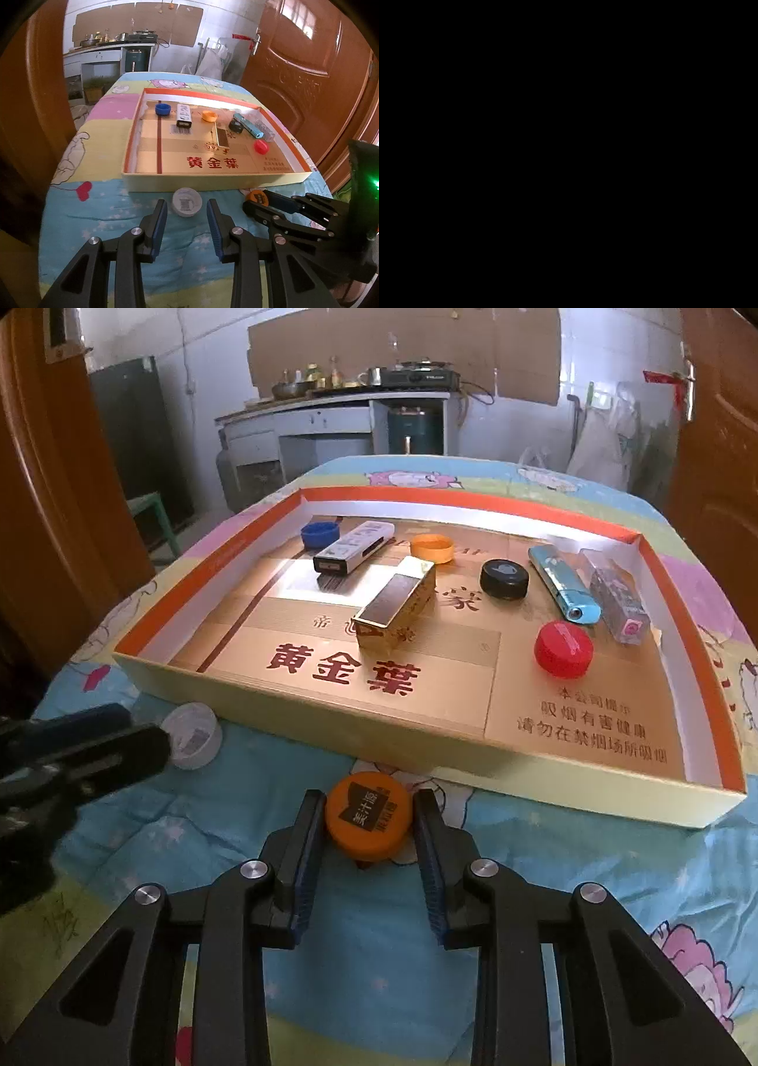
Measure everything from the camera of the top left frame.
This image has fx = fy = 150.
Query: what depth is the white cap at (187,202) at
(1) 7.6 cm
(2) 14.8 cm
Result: (2) 14.8 cm
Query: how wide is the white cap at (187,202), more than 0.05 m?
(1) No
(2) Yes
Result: (1) No
